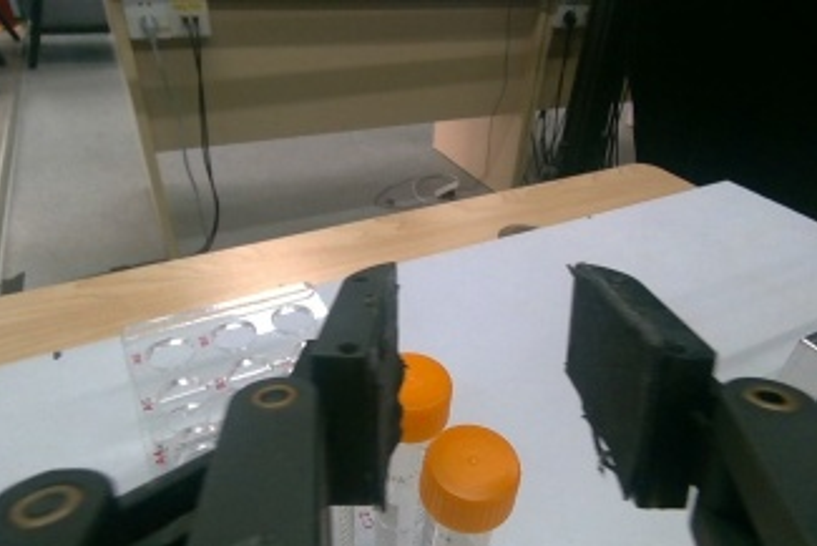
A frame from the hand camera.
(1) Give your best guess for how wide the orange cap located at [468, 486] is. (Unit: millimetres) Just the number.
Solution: 20
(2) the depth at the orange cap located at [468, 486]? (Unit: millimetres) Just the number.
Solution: 110
